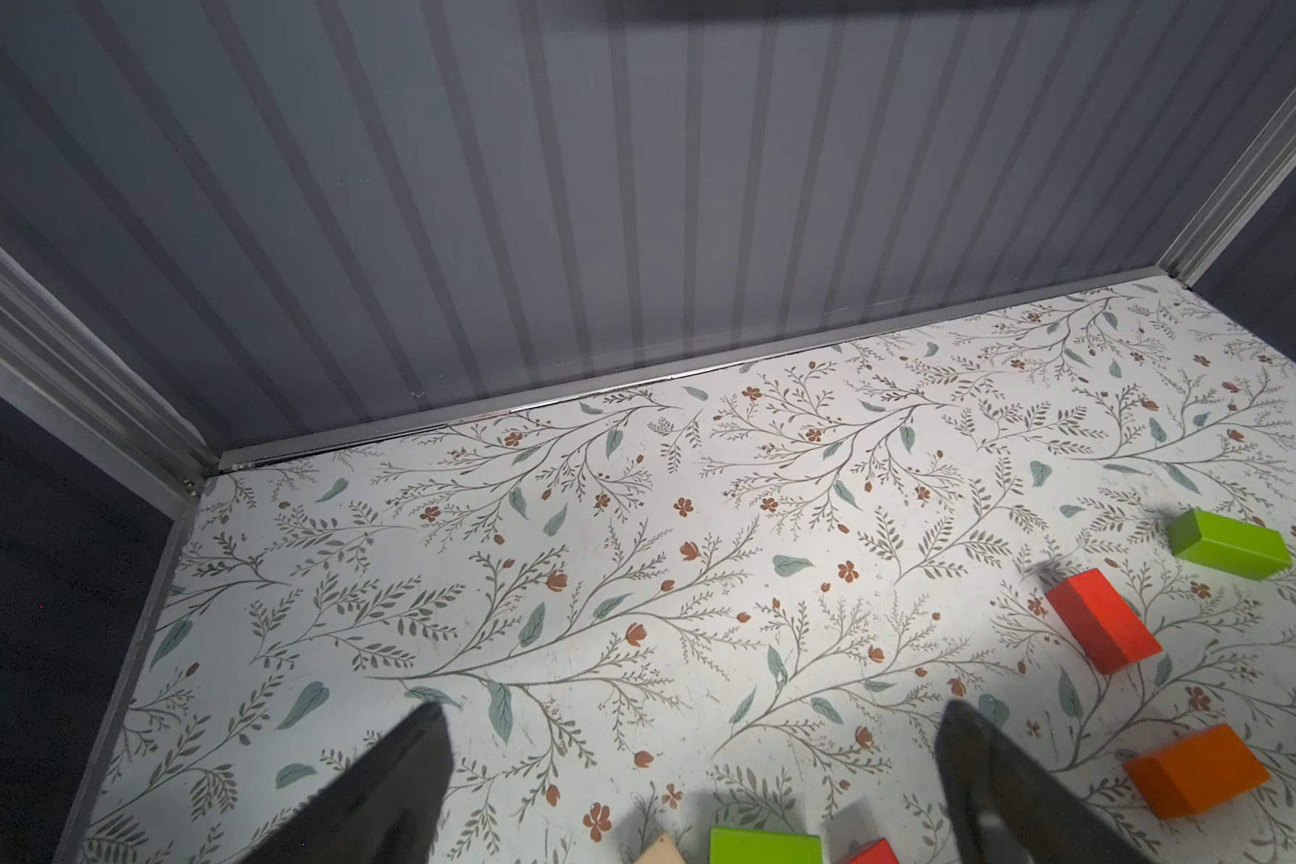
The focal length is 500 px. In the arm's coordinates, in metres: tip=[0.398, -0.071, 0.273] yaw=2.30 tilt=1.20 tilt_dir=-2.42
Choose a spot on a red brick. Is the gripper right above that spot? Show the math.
Red brick: at (1103, 620)
Going straight down, the gripper lands at: (683, 851)
Error right in the picture: about 0.290 m
Error up in the picture: about 0.118 m
Picture right, in the arm's axes = (cos(yaw), sin(yaw)) = (cos(2.30), sin(2.30)) = (-0.666, 0.746)
Picture up, in the arm's axes = (-sin(yaw), cos(yaw)) = (-0.746, -0.666)
Move = error right * picture right + error up * picture up = 0.290 * (-0.666, 0.746) + 0.118 * (-0.746, -0.666) = (-0.281, 0.138) m
Target = tip + move = (0.398, -0.071) + (-0.281, 0.138) = (0.117, 0.067) m
Length of the move = sqrt((-0.281)^2 + 0.138^2) = 0.313 m
Lined up (within 0.02 m)? 0.313 >= 0.02, so no
